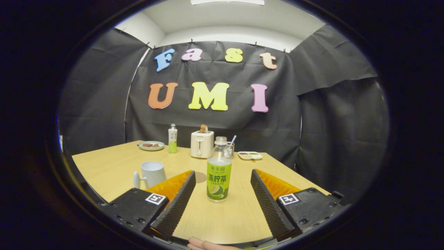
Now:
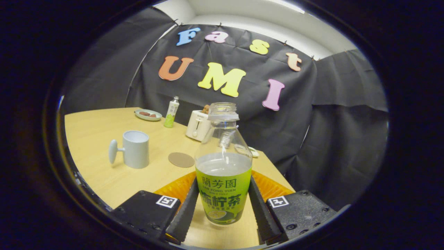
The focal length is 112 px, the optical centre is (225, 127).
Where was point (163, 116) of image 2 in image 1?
[166, 143]
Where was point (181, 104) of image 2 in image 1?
[179, 129]
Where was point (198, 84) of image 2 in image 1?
[189, 106]
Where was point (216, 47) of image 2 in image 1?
[194, 66]
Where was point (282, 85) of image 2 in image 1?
[265, 86]
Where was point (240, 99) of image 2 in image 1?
[231, 110]
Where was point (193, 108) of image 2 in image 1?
[191, 130]
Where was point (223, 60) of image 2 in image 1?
[205, 77]
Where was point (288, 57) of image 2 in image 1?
[262, 57]
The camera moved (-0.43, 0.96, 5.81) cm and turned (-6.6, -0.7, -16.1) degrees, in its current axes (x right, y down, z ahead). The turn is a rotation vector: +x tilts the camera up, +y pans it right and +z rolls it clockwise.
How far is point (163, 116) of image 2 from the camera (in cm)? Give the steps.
Match in image 1: (166, 143)
Lens distortion: too large to triangulate
Estimated depth ≈ 84.8 cm
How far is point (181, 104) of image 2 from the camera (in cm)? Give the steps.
Match in image 1: (179, 129)
Lens distortion: too large to triangulate
Estimated depth ≈ 85.4 cm
